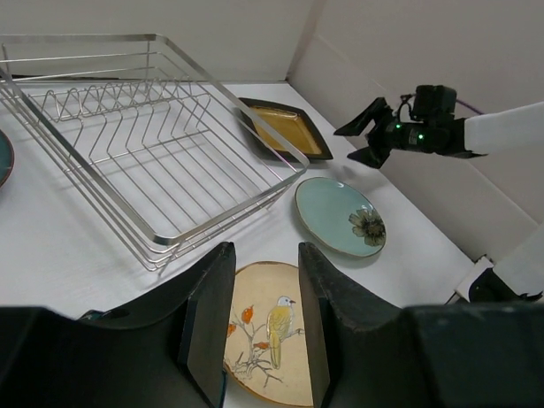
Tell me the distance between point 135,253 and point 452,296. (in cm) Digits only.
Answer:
58.0
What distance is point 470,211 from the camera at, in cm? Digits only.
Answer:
79.6
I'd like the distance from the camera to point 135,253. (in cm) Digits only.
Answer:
45.3
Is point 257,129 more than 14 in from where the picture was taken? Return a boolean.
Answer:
True
